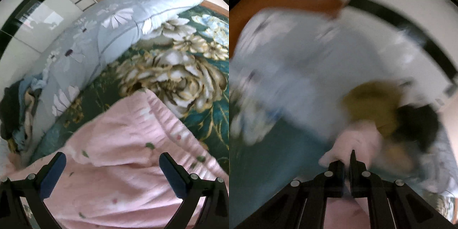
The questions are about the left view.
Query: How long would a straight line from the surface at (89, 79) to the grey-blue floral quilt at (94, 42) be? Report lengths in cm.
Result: 11.4
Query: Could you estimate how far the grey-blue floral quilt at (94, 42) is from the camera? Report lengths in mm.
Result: 264
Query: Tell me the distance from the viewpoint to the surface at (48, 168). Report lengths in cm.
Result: 7.0
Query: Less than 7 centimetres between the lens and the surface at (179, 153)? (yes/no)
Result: No.
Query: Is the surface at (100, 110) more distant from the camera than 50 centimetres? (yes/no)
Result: No.
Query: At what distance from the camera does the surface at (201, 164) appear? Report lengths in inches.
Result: 4.1
